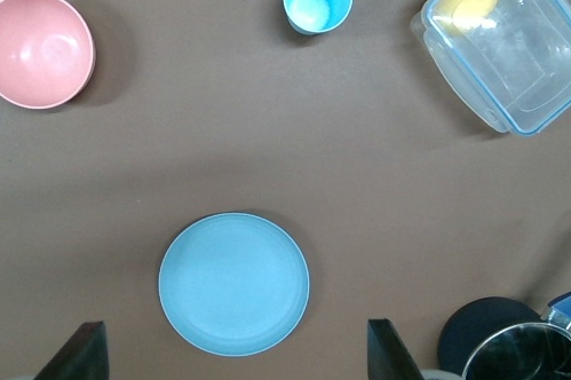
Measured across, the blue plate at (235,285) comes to 7.9 inches.
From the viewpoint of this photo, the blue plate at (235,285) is 23.7 inches away.
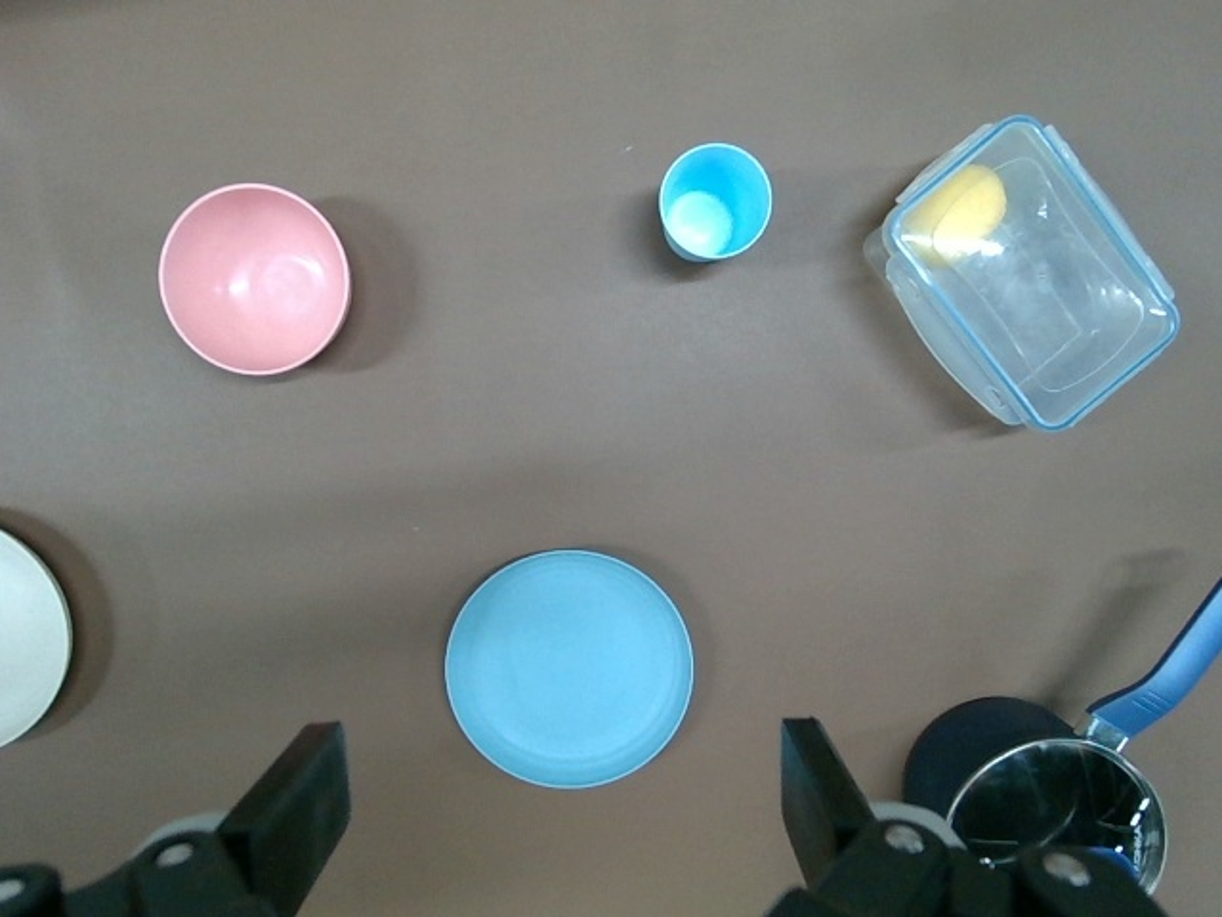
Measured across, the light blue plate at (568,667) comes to 7.9 inches.
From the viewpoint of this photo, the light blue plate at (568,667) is 24.0 inches away.
